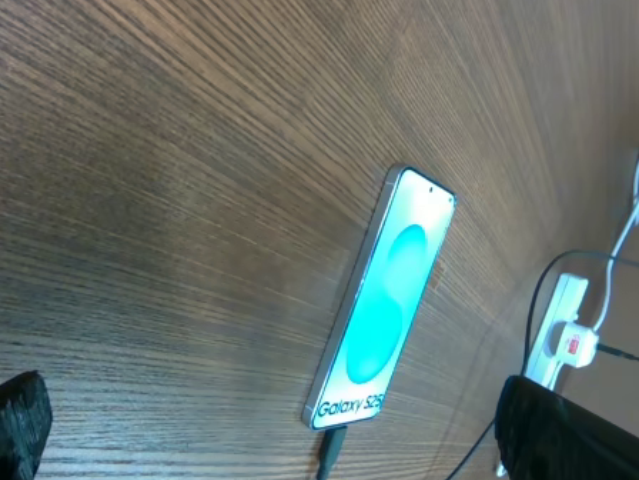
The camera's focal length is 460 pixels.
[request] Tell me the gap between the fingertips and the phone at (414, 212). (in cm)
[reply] About 17.5 cm.
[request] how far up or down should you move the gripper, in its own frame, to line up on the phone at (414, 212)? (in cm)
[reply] 2.6 cm down.
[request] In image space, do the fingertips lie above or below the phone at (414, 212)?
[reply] Below.
